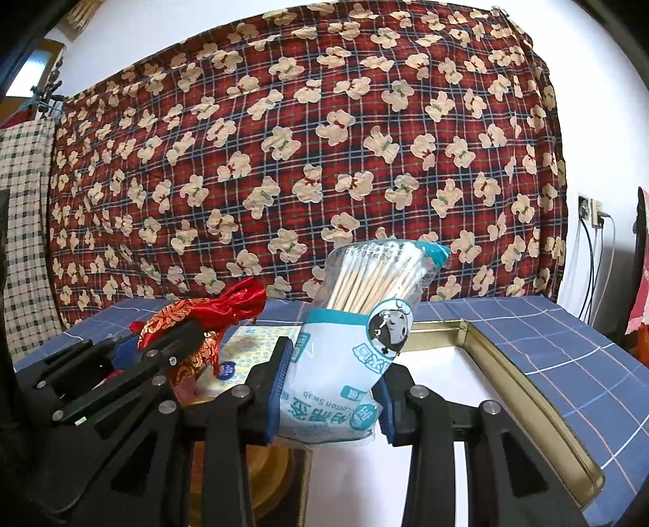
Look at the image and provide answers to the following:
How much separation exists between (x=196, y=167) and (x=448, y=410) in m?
0.561

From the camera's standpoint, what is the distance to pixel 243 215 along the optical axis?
0.467 m

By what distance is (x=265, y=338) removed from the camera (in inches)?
10.52

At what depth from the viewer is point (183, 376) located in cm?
12.6

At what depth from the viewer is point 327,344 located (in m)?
0.092

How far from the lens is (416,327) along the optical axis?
30.5 cm

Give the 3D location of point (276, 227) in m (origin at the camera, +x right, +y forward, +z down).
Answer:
(-0.101, 0.478, -0.103)

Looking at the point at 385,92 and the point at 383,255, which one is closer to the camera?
the point at 383,255

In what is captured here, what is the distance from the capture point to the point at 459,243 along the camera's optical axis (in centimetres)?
48.4

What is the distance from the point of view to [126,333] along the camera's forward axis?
35.4 cm

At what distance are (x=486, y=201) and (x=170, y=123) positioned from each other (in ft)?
2.485

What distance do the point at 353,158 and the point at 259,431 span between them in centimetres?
47.2

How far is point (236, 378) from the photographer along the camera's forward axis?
196mm

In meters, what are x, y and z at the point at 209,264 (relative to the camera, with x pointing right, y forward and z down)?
(-0.258, 0.502, -0.032)

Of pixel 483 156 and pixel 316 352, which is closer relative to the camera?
pixel 316 352

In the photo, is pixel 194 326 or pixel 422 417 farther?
pixel 194 326

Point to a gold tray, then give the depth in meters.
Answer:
(507,365), 0.196 meters

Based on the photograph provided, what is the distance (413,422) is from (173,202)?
57.5 centimetres
